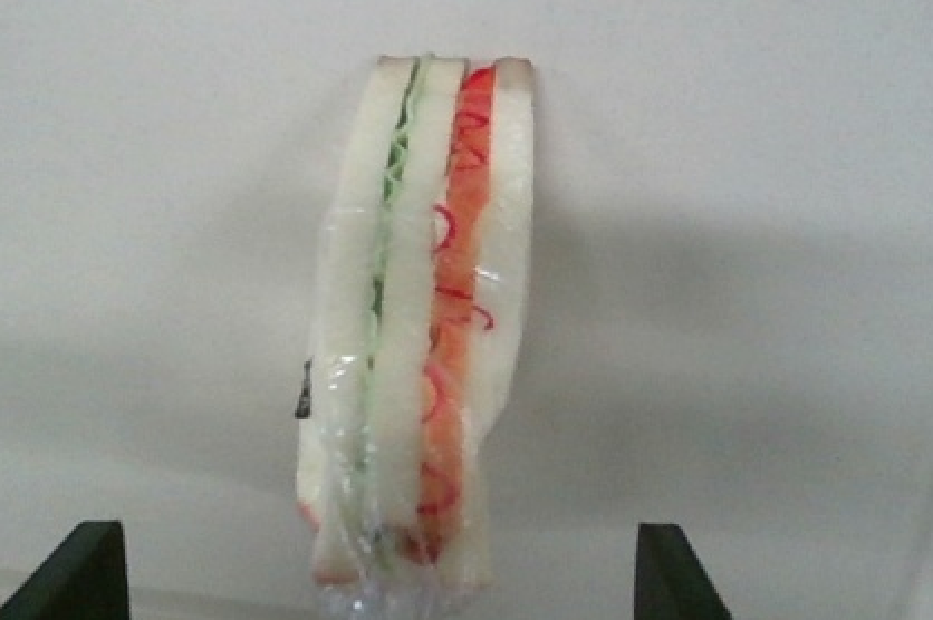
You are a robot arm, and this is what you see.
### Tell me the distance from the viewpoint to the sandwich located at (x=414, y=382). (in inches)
7.5 inches

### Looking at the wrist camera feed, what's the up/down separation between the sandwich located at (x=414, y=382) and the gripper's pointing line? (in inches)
Up: 0.8 inches

